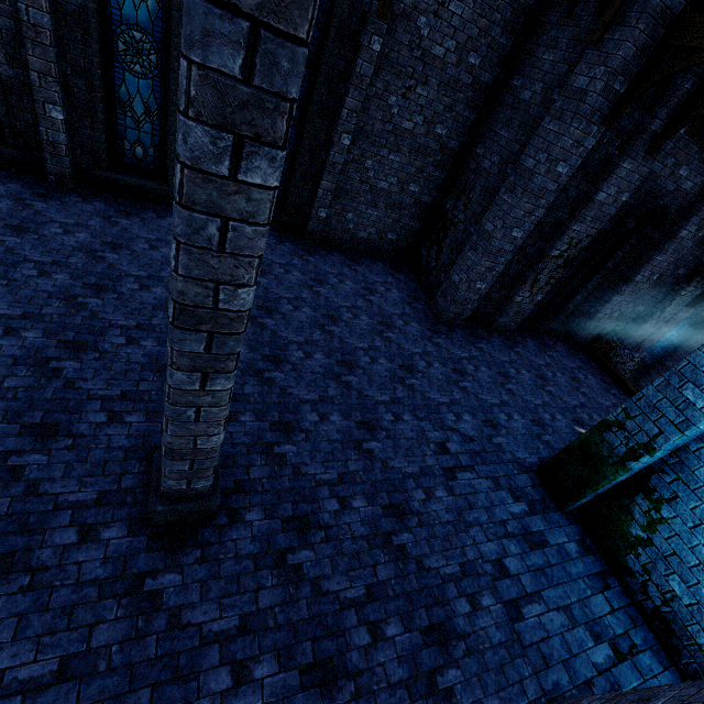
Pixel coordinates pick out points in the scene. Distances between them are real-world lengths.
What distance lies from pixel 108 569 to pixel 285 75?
15.0 ft

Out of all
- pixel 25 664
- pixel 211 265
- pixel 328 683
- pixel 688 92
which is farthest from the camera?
pixel 688 92

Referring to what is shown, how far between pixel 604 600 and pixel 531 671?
2.04m

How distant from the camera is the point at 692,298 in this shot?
12.4 meters

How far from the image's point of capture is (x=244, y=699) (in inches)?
130

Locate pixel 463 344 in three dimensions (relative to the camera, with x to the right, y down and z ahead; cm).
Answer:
(303, -19, 956)

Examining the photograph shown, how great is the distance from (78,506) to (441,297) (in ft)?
28.8

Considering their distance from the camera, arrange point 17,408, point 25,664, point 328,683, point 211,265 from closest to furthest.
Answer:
point 211,265, point 25,664, point 328,683, point 17,408

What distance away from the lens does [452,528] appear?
538 cm

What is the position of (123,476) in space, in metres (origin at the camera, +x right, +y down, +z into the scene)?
(-2.77, 1.51, 4.27)

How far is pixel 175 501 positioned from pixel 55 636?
136 centimetres

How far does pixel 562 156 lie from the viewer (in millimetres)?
7195

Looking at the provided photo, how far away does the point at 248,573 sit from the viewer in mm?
4012

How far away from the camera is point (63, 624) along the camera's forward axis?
3217 mm

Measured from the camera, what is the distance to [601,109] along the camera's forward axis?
6.70 metres

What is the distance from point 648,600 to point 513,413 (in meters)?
3.72

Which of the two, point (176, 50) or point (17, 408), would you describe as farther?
point (176, 50)

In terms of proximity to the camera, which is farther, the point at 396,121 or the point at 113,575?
the point at 396,121

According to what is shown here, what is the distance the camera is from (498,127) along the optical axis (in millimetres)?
8844

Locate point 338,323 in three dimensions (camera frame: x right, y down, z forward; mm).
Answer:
(-319, -650, 8156)

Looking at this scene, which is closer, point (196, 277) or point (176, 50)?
point (196, 277)

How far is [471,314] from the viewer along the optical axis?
10.4 meters

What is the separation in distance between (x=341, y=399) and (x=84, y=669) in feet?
14.6
